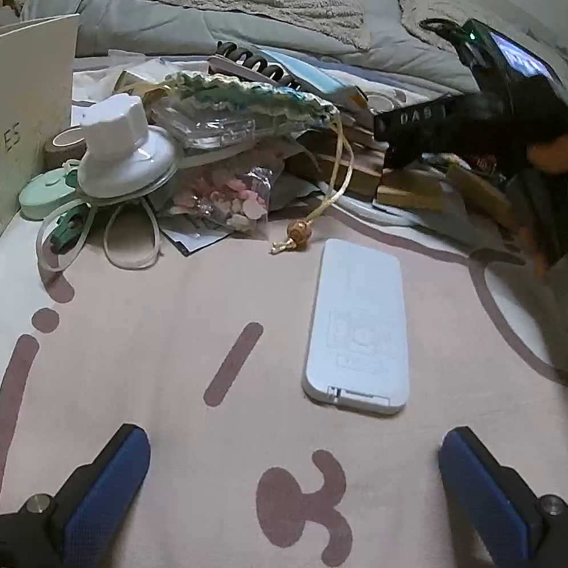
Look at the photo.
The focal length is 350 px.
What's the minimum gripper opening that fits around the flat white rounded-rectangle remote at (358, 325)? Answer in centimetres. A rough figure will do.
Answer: 4 centimetres
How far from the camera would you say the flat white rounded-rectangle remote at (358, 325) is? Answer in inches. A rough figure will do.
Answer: 5 inches
